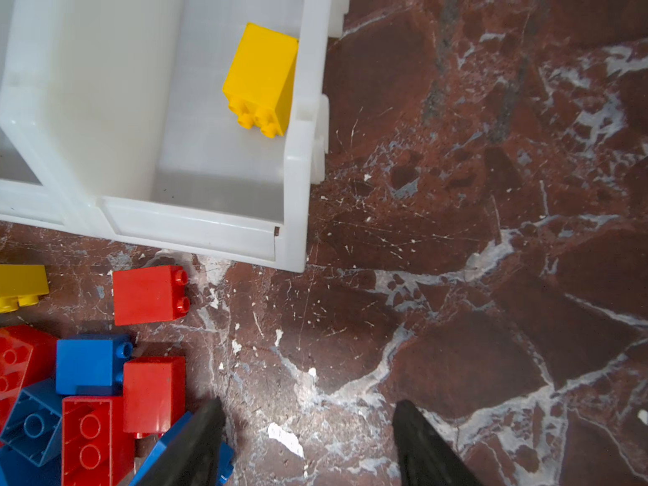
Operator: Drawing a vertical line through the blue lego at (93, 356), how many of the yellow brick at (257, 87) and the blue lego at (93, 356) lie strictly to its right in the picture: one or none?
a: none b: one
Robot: b
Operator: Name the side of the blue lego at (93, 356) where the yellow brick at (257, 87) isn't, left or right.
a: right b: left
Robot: b
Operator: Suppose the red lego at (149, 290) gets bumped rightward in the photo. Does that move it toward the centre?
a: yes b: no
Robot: a
